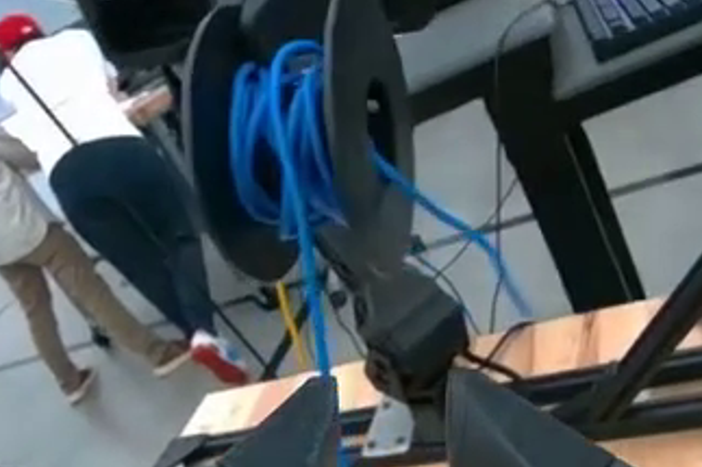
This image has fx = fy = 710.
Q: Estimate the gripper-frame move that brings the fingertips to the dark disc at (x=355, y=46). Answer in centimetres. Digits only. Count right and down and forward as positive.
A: [-0.7, -5.1, 6.6]
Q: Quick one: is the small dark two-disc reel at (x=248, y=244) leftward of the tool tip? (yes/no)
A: yes
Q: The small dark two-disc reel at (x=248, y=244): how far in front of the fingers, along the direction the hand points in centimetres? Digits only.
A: 6.0
